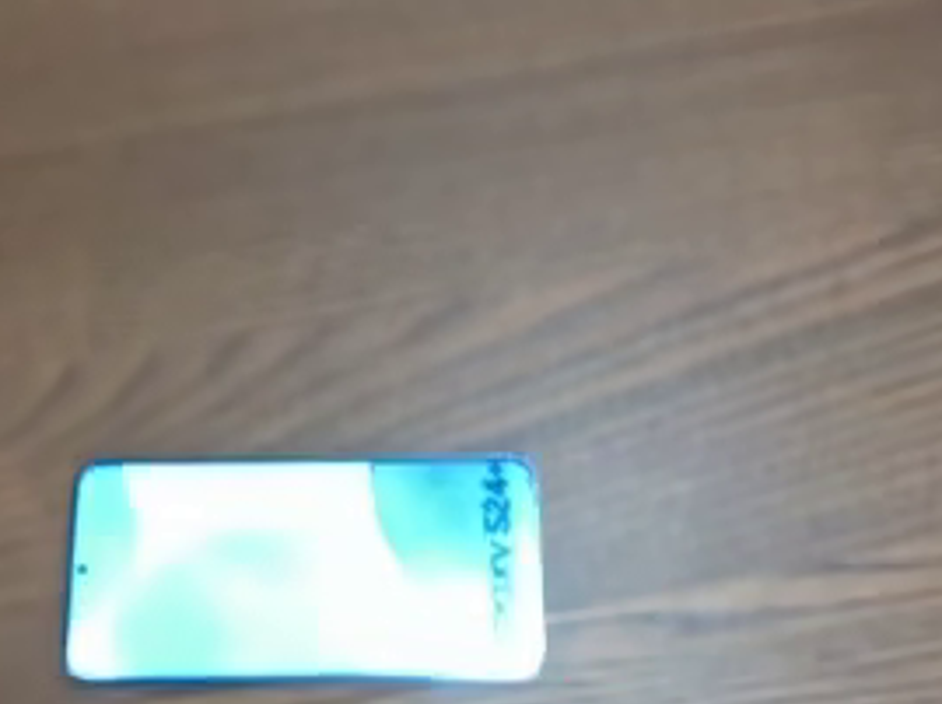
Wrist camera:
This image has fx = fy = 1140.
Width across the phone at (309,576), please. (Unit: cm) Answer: 7
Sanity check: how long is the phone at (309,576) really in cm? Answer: 16
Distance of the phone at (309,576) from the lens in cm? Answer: 38
